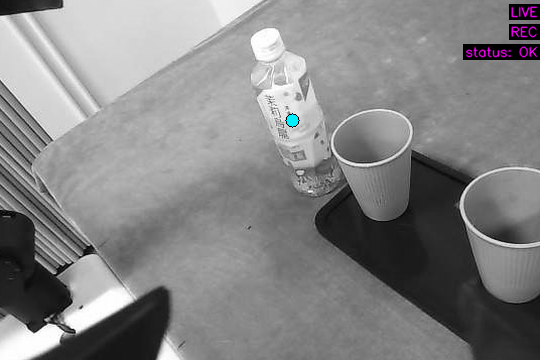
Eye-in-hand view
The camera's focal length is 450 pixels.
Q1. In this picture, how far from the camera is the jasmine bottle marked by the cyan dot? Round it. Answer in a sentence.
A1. Looking through the camera, the jasmine bottle marked by the cyan dot is about 48 centimeters away.

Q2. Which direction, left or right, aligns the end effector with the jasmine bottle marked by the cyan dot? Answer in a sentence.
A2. To bring the tool in line with the jasmine bottle marked by the cyan dot, nudge it left.

